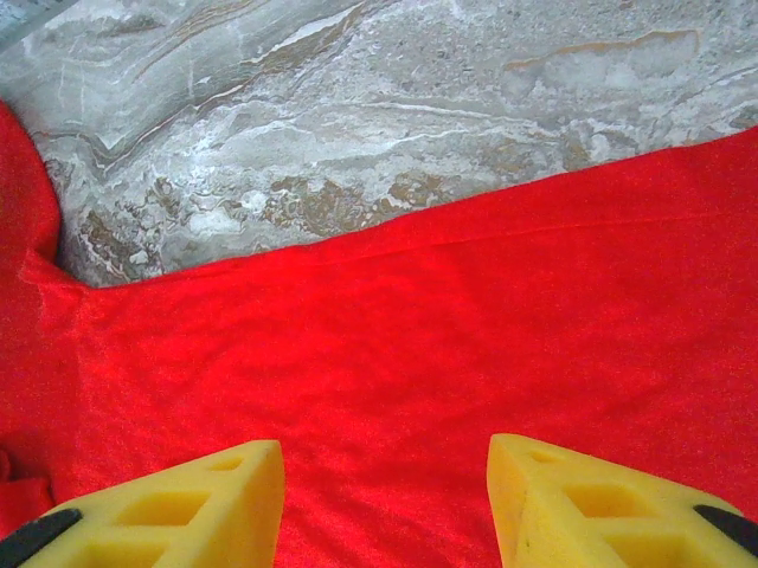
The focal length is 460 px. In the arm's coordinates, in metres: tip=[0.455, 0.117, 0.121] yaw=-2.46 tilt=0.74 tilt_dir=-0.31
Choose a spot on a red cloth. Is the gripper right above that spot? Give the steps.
Red cloth: pixel (572, 310)
Where the gripper would land: (498, 407)
Error right in the image ≈ 0.030 m
Error up in the image ≈ 0.037 m
Image right, in the arm's axes = (cos(yaw), sin(yaw)) = (cos(-2.46), sin(-2.46)) = (-0.777, -0.630)
Image up, in the arm's axes = (-sin(yaw), cos(yaw)) = (0.630, -0.777)
Move = error right × image right + error up × image up = 0.030 × (-0.777, -0.630) + 0.037 × (0.630, -0.777) = (0.000, -0.048) m
Goal = tip + move = (0.455, 0.117) + (0.000, -0.048) = (0.455, 0.069) m
Distance to move = √(0.000² + (-0.048)²) = 0.048 m
Lined up (within 0.02 m)? 0.048 ≥ 0.02, so no
